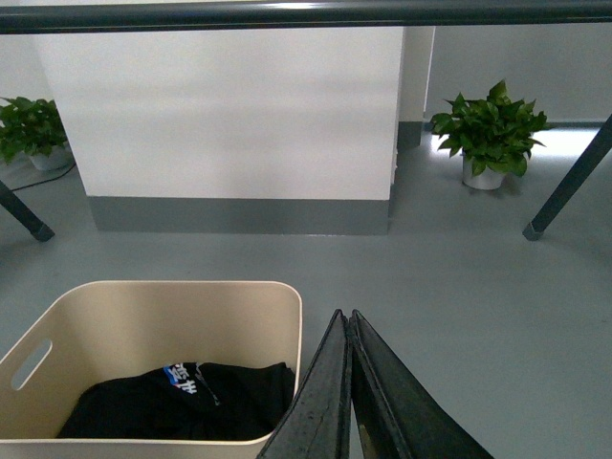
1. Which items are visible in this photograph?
Beige bin, black fabric, two potted plants, dark bars, gripper
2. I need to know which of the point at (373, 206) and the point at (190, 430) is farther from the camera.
the point at (373, 206)
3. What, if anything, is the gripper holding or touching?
The gripper does not appear to be holding anything.
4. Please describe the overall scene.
The view shows a smooth grey floor with a white wall section behind it and a green potted plant on either side. A beige bin containing dark fabric stands at the lower left, and dark bars cross the top and sides of the view. The dark, pointed fingers of a gripper extend upward from the bottom edge.
